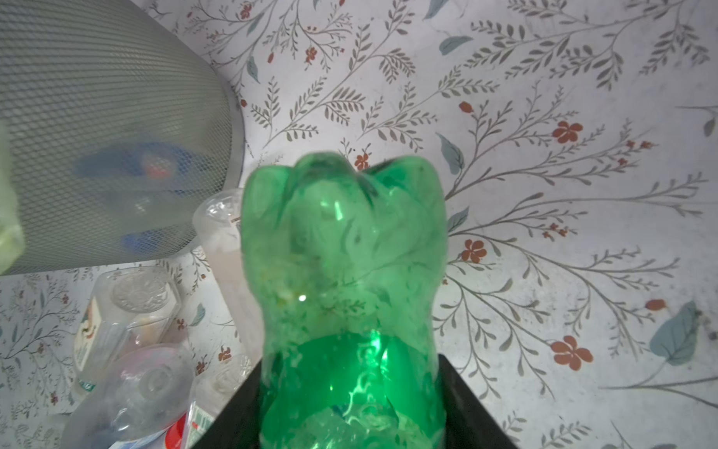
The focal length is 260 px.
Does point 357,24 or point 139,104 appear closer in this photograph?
point 139,104

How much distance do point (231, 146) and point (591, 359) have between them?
1.022 ft

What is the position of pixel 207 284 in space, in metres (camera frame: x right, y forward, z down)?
(-0.159, 0.270, 0.059)

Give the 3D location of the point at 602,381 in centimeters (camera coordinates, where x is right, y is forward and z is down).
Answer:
(14.0, 15.2, 8.4)

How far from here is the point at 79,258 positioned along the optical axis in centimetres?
19.6

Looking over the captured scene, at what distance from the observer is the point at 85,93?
0.488ft

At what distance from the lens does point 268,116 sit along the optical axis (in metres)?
0.255

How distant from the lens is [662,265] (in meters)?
0.146

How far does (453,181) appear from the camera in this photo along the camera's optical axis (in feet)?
0.619

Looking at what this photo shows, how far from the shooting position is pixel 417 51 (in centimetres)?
20.5

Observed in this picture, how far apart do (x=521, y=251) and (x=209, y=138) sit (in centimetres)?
26.2

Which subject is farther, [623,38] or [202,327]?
[202,327]

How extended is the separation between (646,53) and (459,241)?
14.8 cm

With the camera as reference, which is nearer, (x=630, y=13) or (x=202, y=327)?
(x=630, y=13)

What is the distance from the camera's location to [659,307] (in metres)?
0.145

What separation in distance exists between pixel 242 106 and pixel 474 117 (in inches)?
8.83

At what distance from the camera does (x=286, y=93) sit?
24.9 cm

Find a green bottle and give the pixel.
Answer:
(344, 244)
